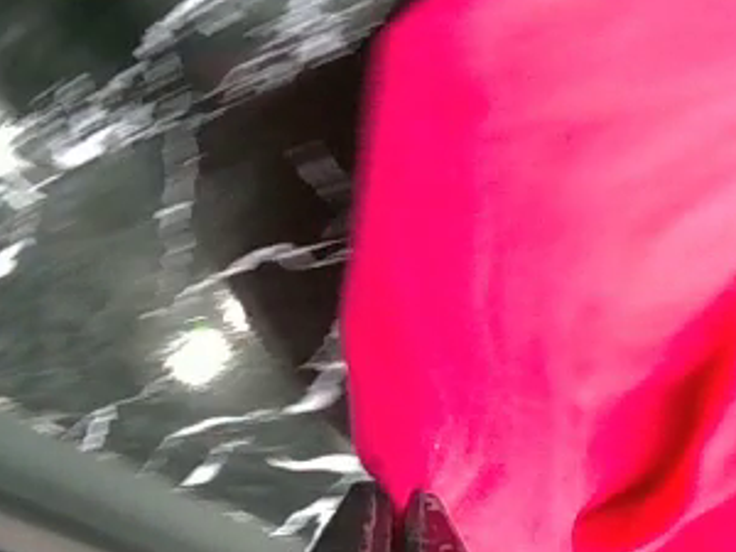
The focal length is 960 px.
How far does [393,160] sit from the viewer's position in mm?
190

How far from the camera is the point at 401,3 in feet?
0.58

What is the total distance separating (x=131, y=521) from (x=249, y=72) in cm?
11.9

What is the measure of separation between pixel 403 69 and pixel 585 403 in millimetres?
104

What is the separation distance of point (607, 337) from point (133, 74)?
128 mm

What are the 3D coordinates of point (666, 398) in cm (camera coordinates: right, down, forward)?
(8.0, 3.3, 25.0)

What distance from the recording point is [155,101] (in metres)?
0.17

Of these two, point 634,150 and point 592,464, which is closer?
point 634,150

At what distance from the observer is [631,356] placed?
240 mm

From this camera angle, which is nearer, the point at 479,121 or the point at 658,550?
the point at 479,121

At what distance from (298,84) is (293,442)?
9.1 centimetres

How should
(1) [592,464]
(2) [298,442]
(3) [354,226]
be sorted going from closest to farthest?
(3) [354,226], (2) [298,442], (1) [592,464]

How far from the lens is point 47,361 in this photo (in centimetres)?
19.6

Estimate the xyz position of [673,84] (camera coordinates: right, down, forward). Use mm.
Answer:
(64, -40, 201)

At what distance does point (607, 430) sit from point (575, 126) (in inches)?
3.49

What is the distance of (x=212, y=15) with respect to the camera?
0.17 meters

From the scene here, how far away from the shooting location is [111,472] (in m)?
0.22

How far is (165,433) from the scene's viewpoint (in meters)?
0.22

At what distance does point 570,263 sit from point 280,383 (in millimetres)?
72

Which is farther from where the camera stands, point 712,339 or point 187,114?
point 712,339

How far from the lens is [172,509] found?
232 mm

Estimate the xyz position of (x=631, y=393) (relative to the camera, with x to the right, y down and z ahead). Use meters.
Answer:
(0.069, 0.031, 0.246)

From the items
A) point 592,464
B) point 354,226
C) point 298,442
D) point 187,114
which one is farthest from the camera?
point 592,464
